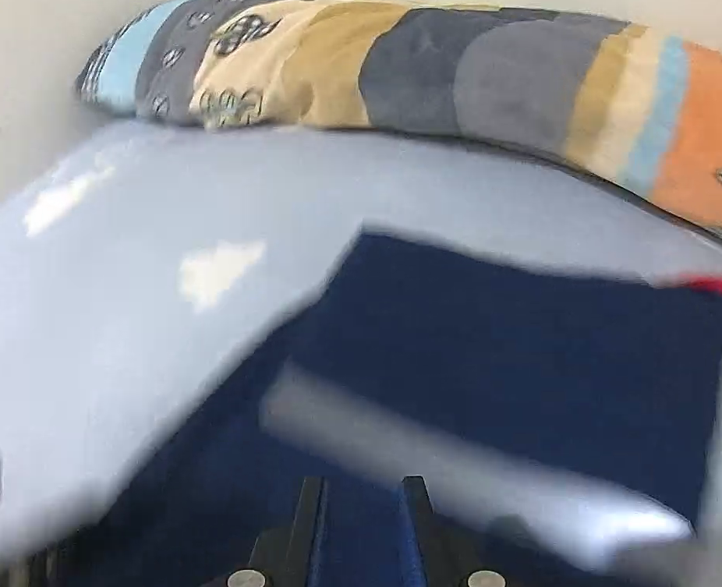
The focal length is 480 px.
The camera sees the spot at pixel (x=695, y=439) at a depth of 17.7 cm.
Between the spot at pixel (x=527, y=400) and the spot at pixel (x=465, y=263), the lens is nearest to the spot at pixel (x=527, y=400).
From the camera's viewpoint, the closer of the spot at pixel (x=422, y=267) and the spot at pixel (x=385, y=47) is the spot at pixel (x=422, y=267).
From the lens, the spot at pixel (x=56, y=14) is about 66.3 cm away.
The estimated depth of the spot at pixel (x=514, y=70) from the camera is 40.3 cm.
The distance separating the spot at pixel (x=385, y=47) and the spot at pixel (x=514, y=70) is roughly 14.7 cm.
